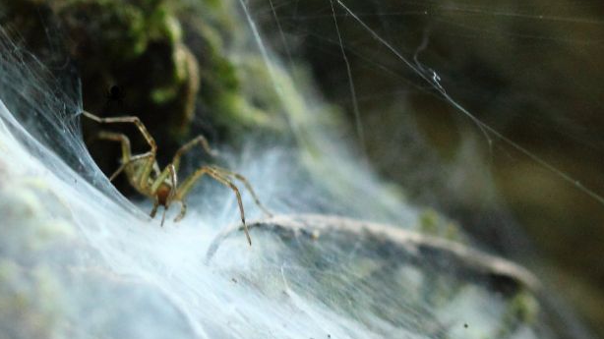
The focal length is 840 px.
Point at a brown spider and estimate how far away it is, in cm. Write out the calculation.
Pixel: (167, 176)
Opposite edges: (81, 112), (270, 213)
Span in pixels = √((270 − 81)² + (213 − 112)²) = 214 px
Actual span ≈ 3.5 cm
Depth = focal length × actual span / span in pixels = 840 × 3.5 / 214 = 13.7 cm
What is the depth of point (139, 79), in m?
0.151
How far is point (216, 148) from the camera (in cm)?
16.5
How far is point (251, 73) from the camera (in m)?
0.179
